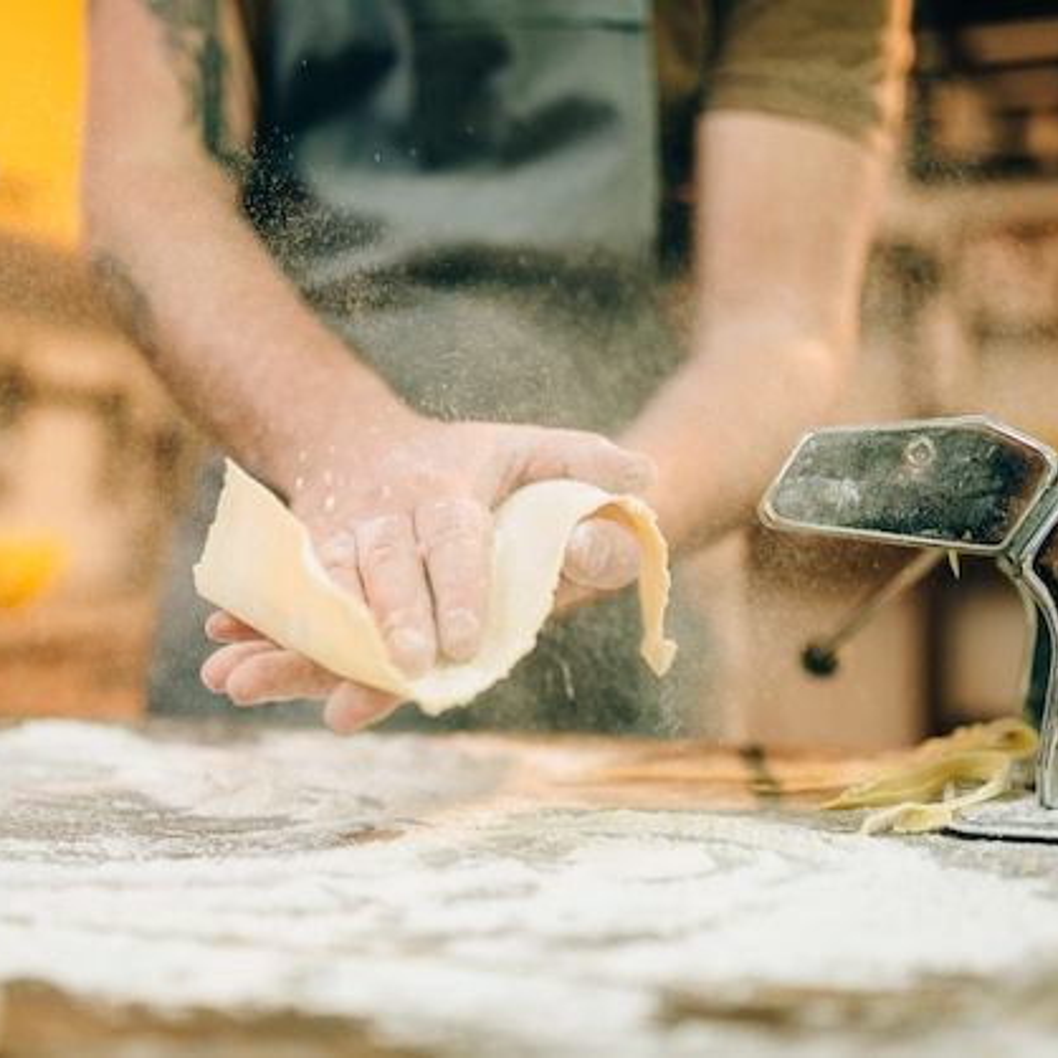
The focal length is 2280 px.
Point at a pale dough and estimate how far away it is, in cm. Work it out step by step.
Position in the image: (348, 628)
Edges: (196, 588), (666, 588)
Size in pixels = 666 - 196 = 470 px
Real size ≈ 20.0 cm
Depth = focal length × real size / size in pixels = 2280 × 20.0 / 470 = 97.0 cm
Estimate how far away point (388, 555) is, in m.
0.98
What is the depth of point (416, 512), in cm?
101.2
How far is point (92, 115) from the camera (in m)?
1.17
